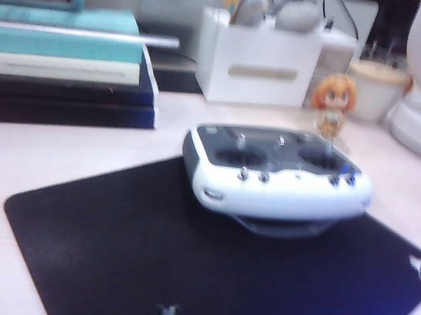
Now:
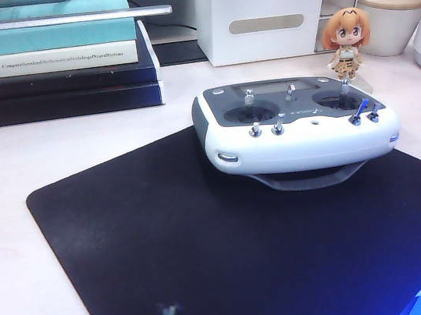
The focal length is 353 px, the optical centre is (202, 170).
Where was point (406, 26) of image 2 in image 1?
[387, 99]
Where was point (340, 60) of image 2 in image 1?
[326, 120]
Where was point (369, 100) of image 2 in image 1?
[349, 165]
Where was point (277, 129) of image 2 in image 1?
[264, 177]
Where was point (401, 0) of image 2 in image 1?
[387, 75]
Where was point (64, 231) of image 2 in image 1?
[39, 241]
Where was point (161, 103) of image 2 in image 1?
[153, 127]
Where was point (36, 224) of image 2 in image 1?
[11, 230]
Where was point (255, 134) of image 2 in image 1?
[242, 178]
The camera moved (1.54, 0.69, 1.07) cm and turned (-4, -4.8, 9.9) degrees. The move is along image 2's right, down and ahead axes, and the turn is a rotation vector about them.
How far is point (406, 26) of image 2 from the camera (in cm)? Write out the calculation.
In image 1: (387, 99)
Lens distortion: small
With the camera's turn undone = (387, 99) rotated by (4, 4.8, -9.9) degrees = (412, 33)
Parallax in y = 33 - 26 = 7 px, too small to triangulate
Depth by eye ≈ 53.7 cm
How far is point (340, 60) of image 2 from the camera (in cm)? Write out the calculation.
In image 1: (326, 120)
Lens distortion: small
With the camera's turn undone = (326, 120) rotated by (4, 4.8, -9.9) degrees = (349, 68)
Parallax in x = 349 - 340 = 9 px, too small to triangulate
Depth by eye ≈ 45.8 cm
